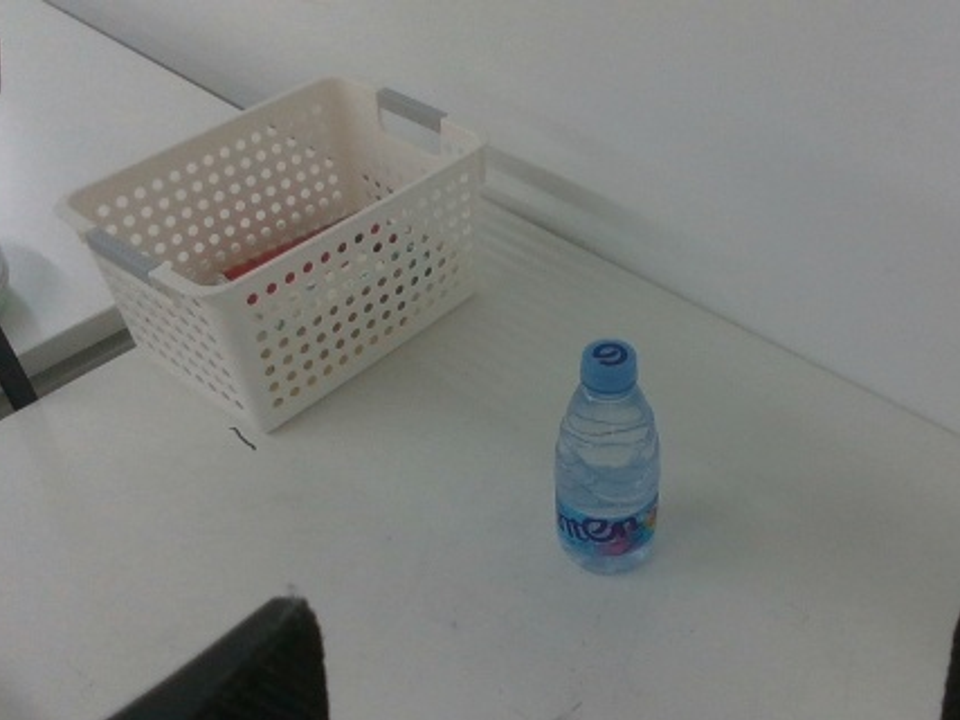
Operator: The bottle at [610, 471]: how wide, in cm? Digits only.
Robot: 5.8
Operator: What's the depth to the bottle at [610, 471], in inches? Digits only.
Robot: 22.4
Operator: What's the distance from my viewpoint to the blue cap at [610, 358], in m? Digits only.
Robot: 0.547
